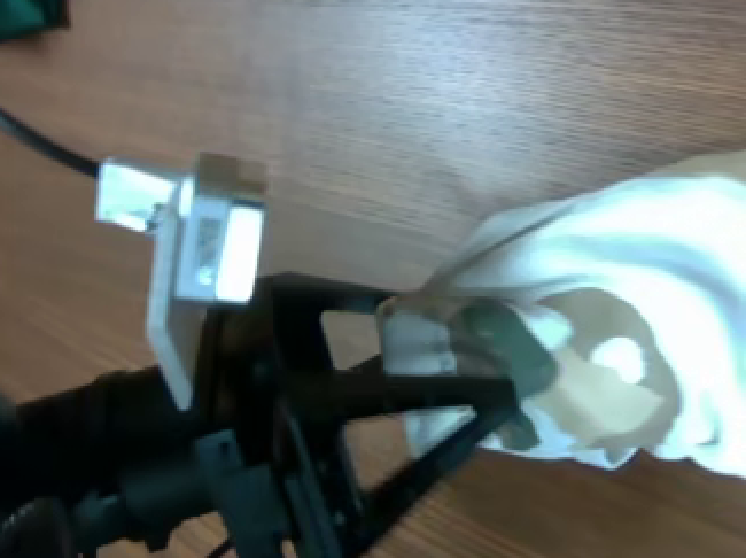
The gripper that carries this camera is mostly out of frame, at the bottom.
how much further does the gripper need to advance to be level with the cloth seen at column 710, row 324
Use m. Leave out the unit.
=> 0.158
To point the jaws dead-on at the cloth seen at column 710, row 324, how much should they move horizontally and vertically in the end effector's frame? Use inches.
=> 3.6 to the right and 2.2 down
